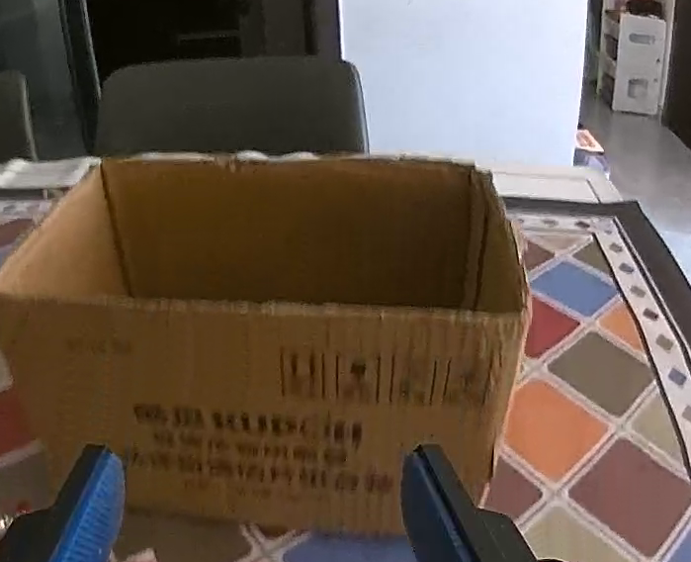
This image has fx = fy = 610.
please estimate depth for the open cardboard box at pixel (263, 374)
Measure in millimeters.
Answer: 238
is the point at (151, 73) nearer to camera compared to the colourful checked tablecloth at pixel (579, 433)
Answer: no
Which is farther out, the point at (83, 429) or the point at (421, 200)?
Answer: point at (421, 200)
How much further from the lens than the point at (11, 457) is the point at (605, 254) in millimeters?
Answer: 208
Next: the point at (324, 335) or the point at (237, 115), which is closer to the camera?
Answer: point at (324, 335)
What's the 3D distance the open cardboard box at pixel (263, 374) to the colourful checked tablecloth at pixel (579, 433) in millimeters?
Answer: 232
